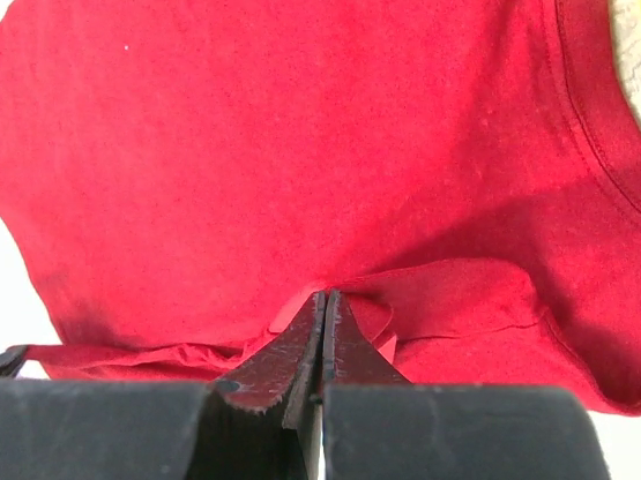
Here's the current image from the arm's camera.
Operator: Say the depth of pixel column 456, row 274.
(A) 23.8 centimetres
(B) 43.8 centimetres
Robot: A
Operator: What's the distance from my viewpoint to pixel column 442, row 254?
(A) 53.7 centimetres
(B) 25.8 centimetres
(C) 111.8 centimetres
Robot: B
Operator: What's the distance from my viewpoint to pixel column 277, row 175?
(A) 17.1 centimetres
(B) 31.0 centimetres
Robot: B
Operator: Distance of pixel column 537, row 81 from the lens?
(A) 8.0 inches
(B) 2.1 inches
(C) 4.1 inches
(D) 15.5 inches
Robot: A
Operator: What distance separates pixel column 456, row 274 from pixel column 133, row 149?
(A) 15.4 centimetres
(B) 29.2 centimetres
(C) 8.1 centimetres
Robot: B
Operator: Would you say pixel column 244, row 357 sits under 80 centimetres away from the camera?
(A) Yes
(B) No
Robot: A
